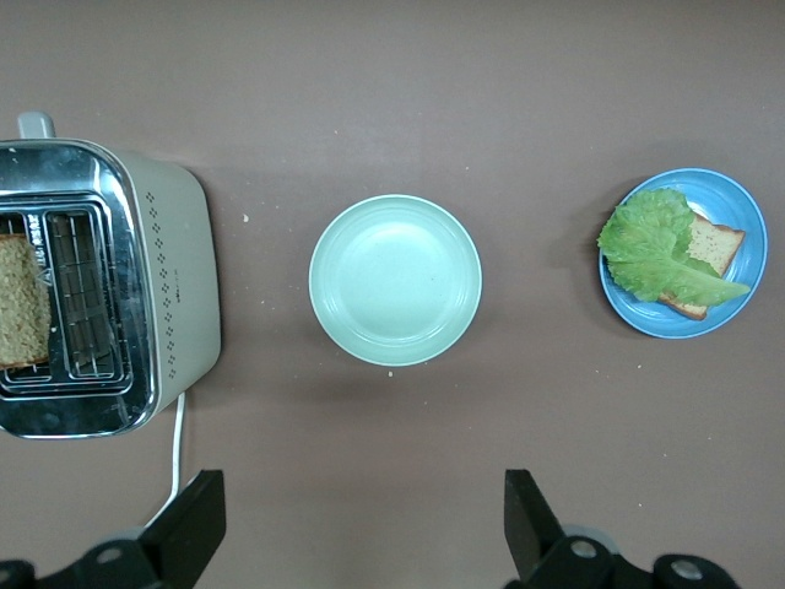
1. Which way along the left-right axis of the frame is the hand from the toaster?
right
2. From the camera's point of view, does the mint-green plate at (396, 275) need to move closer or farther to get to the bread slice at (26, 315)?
closer
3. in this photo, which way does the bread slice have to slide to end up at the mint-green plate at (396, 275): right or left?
right
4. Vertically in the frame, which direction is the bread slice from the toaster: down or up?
down
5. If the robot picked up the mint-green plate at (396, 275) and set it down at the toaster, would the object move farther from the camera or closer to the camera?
closer
